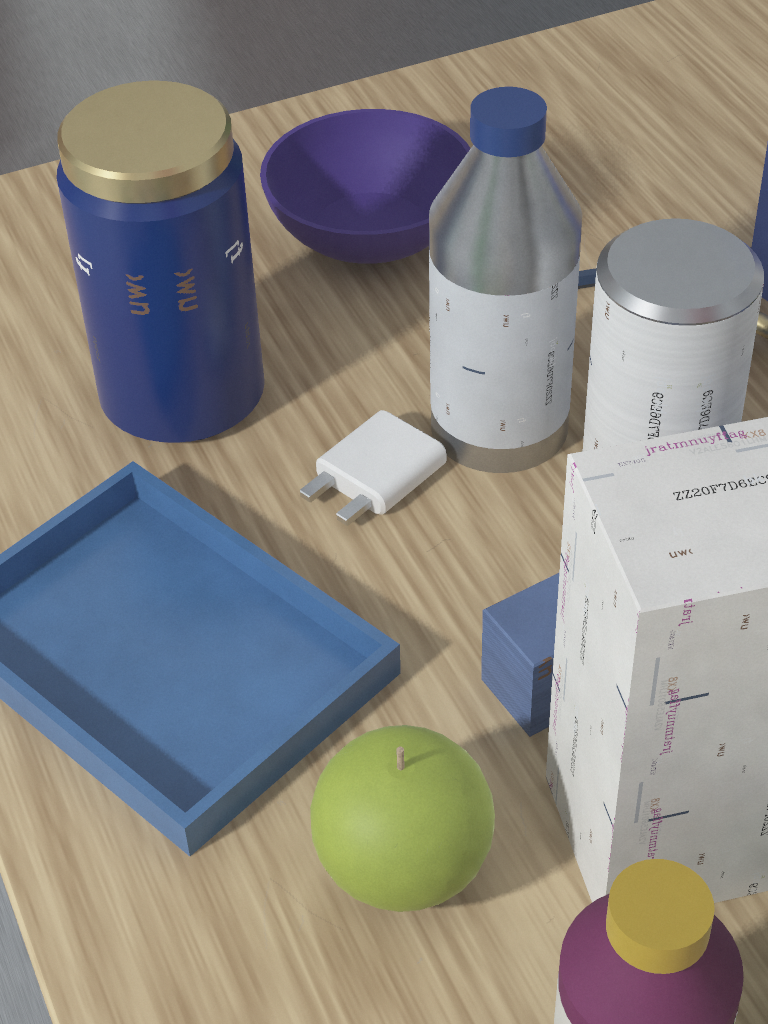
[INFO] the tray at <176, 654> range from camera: 715 mm
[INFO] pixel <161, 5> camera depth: 2451 mm
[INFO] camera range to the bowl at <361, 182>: 933 mm
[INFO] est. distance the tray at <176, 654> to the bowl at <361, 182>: 327 mm
